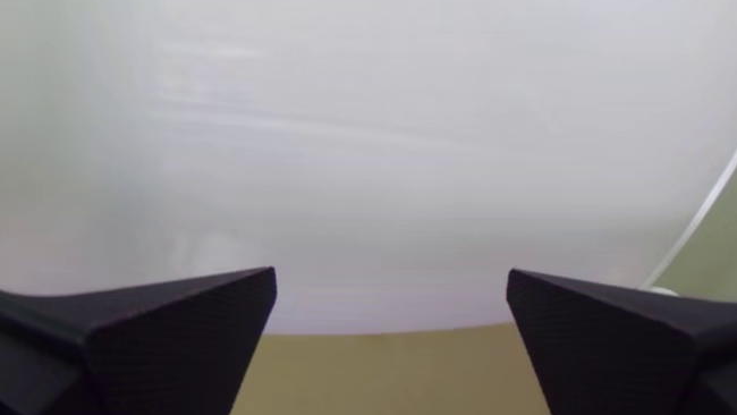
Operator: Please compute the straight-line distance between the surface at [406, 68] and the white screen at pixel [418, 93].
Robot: Close to 0.037 metres.
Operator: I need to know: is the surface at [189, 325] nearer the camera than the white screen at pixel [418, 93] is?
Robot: Yes
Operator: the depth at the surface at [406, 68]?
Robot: 0.430 metres or so.
